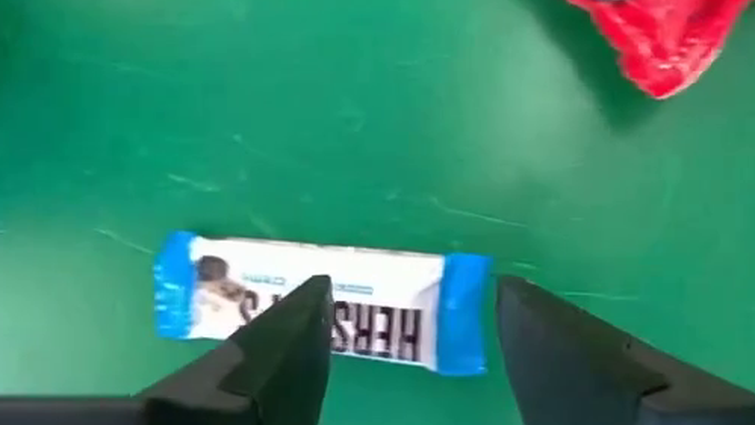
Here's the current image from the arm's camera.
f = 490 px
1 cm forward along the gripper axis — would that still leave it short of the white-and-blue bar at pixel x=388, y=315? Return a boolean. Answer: true
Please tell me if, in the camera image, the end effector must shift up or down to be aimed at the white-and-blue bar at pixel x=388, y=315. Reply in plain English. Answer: Shift down, then it points at the white-and-blue bar at pixel x=388, y=315.
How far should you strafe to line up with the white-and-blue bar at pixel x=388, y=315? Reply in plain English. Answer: Close to 0.7 cm left.
